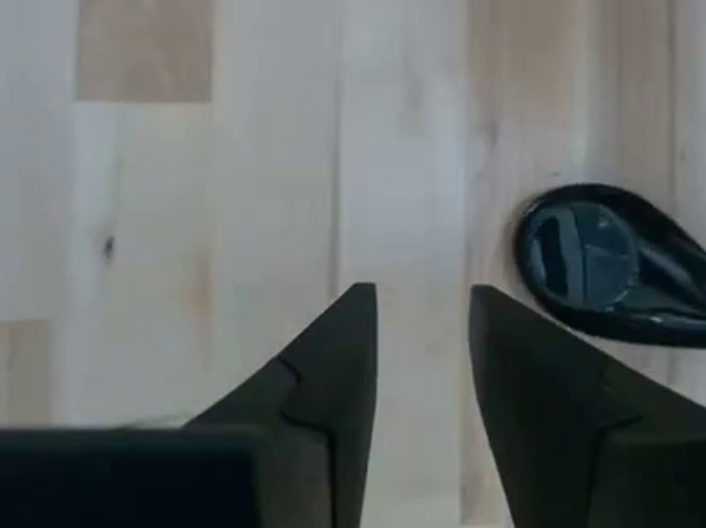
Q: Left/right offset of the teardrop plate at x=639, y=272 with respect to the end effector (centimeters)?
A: Just about 8.0 cm to the right.
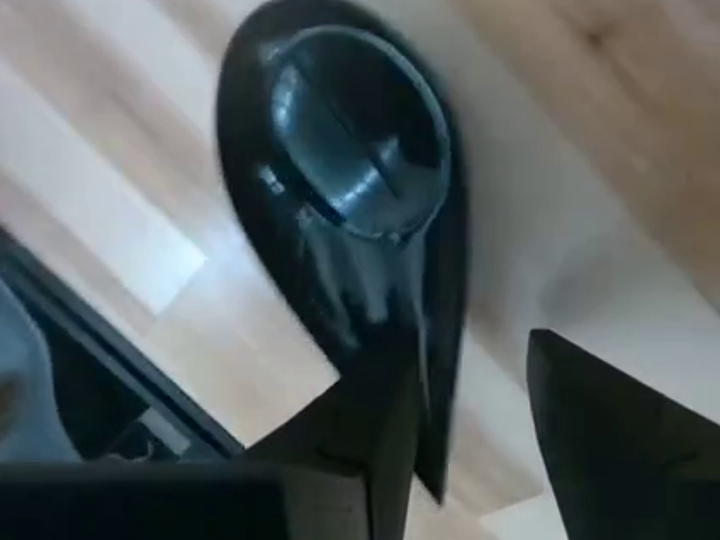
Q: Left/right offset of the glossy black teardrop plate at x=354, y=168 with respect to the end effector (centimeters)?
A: Just about 2.3 cm to the left.
